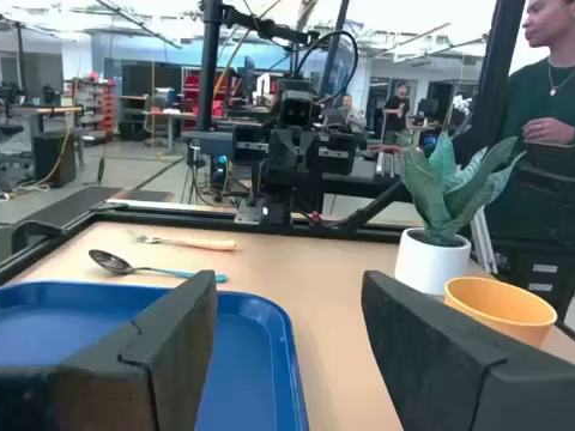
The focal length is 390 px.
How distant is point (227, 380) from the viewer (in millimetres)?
375

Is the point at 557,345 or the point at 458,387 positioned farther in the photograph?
the point at 557,345

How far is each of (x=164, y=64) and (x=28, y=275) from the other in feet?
17.753

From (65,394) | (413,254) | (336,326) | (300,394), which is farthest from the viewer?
(413,254)

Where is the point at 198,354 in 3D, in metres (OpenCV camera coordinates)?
(-0.019, 0.030, 0.082)

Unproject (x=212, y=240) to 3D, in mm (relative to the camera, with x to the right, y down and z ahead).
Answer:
(-141, 46, 716)

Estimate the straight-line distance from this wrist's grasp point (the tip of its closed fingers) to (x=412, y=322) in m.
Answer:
0.039

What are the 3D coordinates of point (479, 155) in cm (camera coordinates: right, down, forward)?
(26.6, -8.4, 56.2)

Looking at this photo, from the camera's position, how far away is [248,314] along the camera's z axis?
0.484 metres

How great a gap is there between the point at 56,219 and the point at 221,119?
2.467 m

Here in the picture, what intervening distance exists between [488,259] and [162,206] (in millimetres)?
673

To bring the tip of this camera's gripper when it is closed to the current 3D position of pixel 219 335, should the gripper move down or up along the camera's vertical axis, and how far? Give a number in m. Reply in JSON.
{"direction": "down", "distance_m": 0.119}

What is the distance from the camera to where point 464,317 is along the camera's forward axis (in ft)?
0.259

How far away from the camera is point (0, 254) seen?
2.484 m

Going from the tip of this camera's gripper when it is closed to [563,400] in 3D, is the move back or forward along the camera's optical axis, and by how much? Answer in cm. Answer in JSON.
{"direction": "back", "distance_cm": 6.3}

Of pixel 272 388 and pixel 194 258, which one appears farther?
pixel 194 258

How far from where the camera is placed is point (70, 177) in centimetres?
435.1

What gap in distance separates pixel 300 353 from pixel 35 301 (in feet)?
1.105

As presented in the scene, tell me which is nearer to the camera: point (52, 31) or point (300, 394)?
point (300, 394)

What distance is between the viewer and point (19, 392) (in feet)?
0.109

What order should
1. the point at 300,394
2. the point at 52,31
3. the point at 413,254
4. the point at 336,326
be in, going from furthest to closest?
the point at 52,31 > the point at 413,254 > the point at 336,326 > the point at 300,394

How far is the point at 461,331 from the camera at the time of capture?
0.236ft

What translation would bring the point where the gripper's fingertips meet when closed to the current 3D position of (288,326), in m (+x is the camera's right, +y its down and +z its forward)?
(-0.001, 0.104, 0.324)

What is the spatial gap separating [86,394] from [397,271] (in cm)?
64.6

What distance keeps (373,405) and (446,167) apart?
377mm

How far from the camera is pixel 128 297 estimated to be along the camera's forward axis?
48.2cm

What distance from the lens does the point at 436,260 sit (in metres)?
0.594
